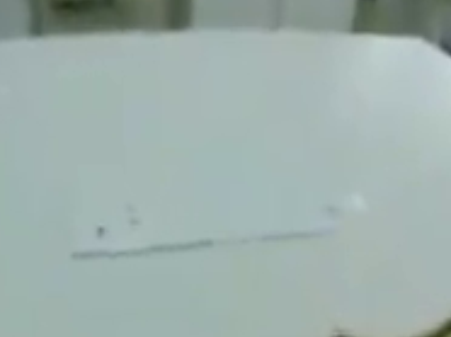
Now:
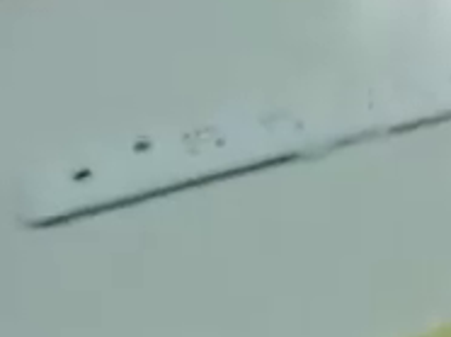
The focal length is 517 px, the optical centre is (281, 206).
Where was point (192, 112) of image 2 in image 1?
[167, 205]
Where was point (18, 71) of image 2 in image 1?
[60, 137]
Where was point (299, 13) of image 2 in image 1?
[252, 132]
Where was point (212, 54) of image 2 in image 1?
[187, 160]
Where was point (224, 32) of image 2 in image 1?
[198, 141]
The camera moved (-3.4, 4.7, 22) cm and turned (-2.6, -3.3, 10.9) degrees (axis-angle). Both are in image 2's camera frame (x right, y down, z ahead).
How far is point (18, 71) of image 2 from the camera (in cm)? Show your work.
In image 1: (60, 137)
Lens distortion: too large to triangulate
Depth by eye ~ 36.0 cm
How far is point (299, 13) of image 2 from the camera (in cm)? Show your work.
In image 1: (252, 132)
Lens distortion: too large to triangulate
Depth by eye ~ 41.2 cm
